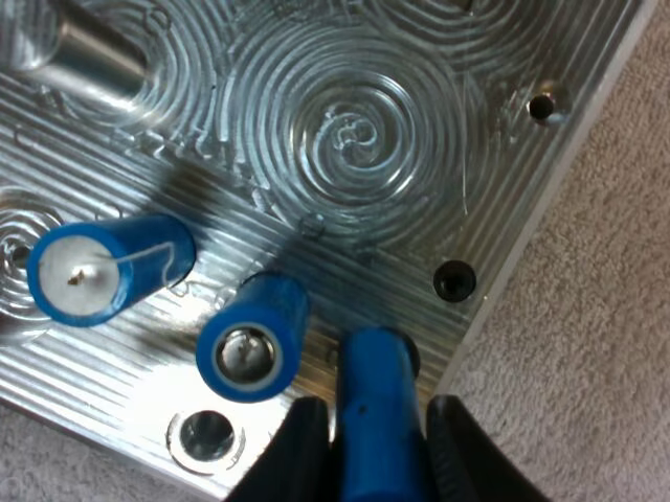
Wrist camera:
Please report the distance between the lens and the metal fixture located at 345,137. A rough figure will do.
156 mm
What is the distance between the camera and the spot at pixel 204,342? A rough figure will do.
112 mm
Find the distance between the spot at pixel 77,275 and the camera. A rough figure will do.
110 mm
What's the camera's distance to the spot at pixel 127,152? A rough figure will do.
156 mm
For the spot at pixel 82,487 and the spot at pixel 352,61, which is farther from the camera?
the spot at pixel 82,487
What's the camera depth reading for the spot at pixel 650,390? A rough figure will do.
223 mm
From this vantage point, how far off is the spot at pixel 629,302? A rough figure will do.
219 mm
